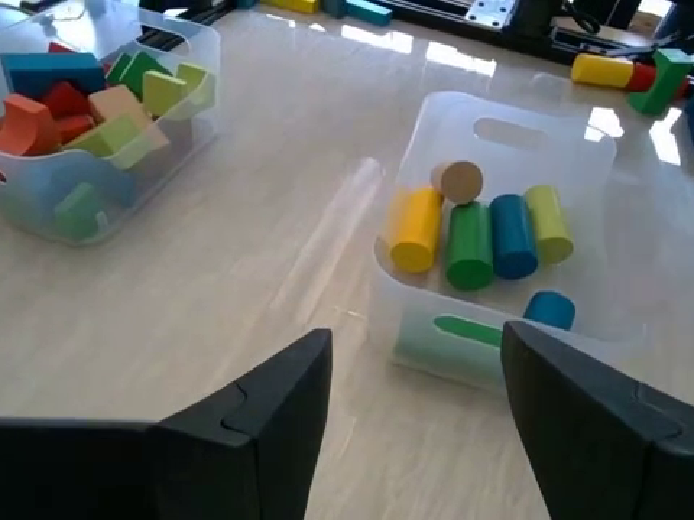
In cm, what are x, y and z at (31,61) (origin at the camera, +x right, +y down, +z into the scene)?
(-22.7, -14.3, 33.9)

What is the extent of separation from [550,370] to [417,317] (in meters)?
0.16

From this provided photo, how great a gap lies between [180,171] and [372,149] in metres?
0.17

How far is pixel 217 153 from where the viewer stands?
0.40m

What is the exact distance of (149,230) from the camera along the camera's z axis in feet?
1.10

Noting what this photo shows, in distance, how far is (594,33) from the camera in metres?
0.60

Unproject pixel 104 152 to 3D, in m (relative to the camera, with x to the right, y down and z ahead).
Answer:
(-0.160, -0.071, 0.313)

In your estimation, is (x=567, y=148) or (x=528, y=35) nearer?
(x=567, y=148)

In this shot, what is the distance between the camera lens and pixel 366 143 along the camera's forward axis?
1.413 feet

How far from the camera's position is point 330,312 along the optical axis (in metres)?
0.30

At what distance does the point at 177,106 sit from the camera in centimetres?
34.8

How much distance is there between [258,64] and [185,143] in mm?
178

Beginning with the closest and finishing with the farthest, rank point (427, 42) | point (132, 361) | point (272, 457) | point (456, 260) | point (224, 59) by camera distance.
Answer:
point (272, 457) → point (132, 361) → point (456, 260) → point (224, 59) → point (427, 42)

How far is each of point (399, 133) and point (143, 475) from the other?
0.44 meters

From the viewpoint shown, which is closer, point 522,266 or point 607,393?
point 607,393

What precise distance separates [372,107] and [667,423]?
0.45 metres

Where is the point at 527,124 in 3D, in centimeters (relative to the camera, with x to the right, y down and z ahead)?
(13.1, -9.8, 33.8)

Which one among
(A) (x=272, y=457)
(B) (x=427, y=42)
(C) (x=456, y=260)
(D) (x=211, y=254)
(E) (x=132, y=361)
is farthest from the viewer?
(B) (x=427, y=42)

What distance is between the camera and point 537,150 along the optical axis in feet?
1.14

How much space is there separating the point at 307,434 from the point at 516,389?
0.145ft

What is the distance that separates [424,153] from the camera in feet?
1.15

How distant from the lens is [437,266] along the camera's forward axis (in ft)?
1.09
